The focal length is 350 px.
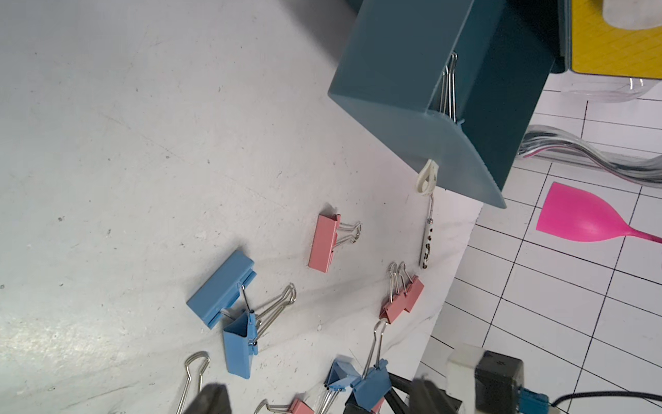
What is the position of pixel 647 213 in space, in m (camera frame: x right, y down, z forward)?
(0.633, 0.011, 0.742)

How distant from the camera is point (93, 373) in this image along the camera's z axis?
0.20 m

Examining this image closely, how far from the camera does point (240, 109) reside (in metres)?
0.23

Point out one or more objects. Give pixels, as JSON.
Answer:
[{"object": "clip", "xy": [448, 91]}]

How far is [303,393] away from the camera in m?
0.41

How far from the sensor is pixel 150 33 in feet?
0.58

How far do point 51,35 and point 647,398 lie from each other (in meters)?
0.93

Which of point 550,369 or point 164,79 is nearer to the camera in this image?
point 164,79

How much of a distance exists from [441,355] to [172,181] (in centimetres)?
78.9

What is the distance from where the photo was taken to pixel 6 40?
0.13m

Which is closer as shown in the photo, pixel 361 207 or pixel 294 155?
pixel 294 155

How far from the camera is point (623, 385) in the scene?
67.5cm

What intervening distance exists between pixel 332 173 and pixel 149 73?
0.19m

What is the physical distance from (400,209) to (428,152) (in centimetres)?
27.5

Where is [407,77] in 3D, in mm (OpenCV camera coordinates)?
(34, -54, 157)

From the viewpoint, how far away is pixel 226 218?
0.25m

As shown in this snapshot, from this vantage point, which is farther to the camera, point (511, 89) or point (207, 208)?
point (511, 89)

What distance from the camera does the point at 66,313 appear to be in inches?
7.12
